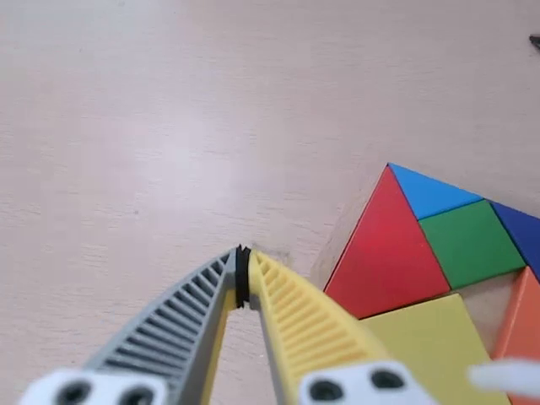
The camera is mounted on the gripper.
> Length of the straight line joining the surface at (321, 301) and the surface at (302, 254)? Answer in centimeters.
Approximately 9.2 centimeters
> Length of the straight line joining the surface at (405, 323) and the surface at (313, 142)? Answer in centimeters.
Approximately 10.5 centimeters
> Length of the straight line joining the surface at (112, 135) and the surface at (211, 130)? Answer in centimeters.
Approximately 6.2 centimeters
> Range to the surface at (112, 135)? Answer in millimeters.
Approximately 237 millimeters
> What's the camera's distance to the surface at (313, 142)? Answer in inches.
Approximately 8.6 inches
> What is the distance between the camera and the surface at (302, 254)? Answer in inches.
Approximately 7.5 inches
